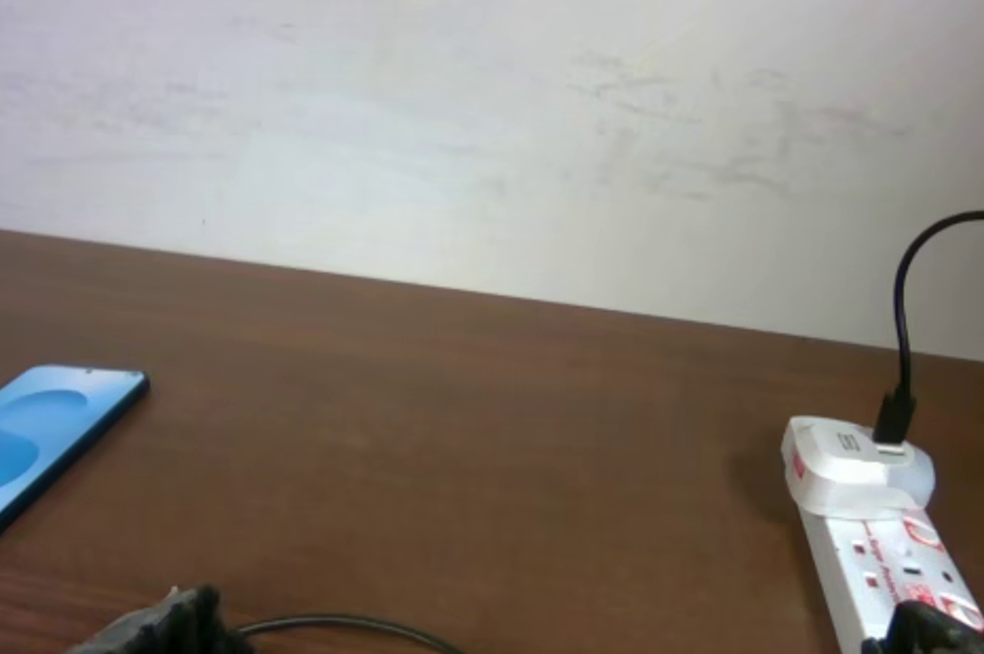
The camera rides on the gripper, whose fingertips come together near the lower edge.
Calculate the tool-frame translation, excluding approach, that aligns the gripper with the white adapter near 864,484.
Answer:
15.2 centimetres right; 12.1 centimetres down.
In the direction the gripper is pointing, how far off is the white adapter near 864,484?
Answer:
Approximately 22.0 centimetres.
